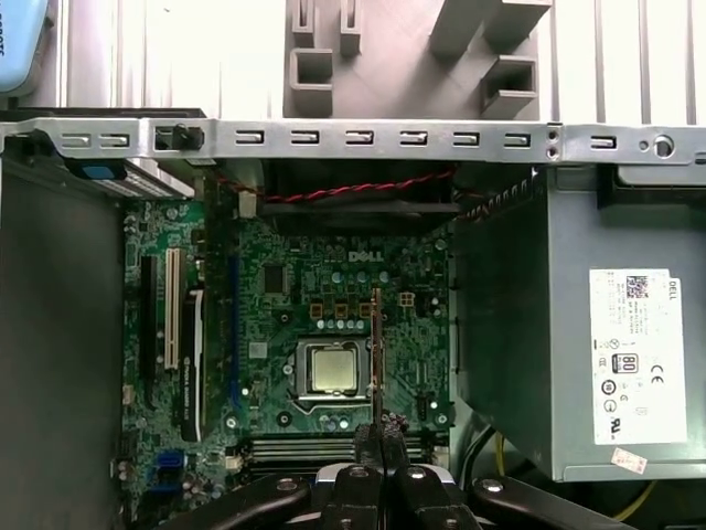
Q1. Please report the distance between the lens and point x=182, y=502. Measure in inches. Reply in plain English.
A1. From the viewpoint of this photo, point x=182, y=502 is 12.4in away.

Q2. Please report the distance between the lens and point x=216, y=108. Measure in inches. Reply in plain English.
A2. From the viewpoint of this photo, point x=216, y=108 is 13.6in away.

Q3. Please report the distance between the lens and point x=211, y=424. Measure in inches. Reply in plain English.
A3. From the viewpoint of this photo, point x=211, y=424 is 10.6in away.

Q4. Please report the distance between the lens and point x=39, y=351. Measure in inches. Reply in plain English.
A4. From the viewpoint of this photo, point x=39, y=351 is 9.3in away.

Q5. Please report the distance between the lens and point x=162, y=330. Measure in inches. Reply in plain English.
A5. From the viewpoint of this photo, point x=162, y=330 is 12.5in away.

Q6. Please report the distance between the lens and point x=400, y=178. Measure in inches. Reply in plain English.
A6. From the viewpoint of this photo, point x=400, y=178 is 7.6in away.

